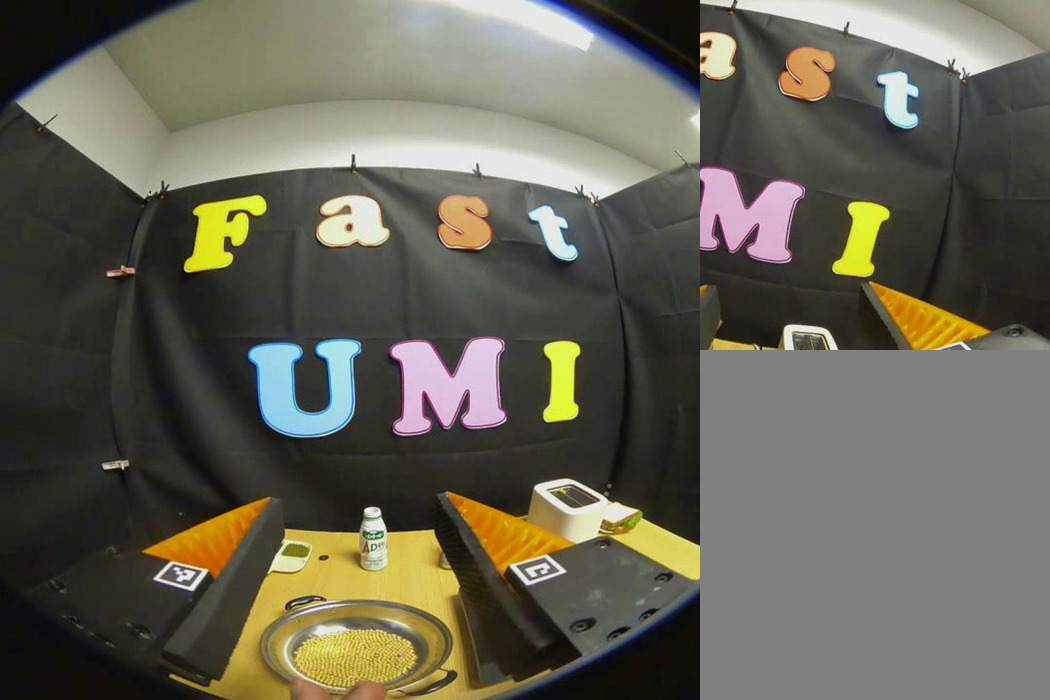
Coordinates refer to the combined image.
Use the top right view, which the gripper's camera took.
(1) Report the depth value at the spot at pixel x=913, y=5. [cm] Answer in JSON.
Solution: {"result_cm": 164.6}
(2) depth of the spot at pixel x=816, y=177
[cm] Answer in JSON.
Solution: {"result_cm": 100.3}
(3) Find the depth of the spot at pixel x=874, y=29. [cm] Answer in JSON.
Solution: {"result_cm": 140.3}
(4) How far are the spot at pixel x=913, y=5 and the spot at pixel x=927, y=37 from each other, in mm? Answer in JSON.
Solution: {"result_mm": 353}
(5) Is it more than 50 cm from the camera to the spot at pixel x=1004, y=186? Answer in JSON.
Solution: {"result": true}
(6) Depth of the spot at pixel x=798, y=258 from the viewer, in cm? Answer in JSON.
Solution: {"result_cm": 93.7}
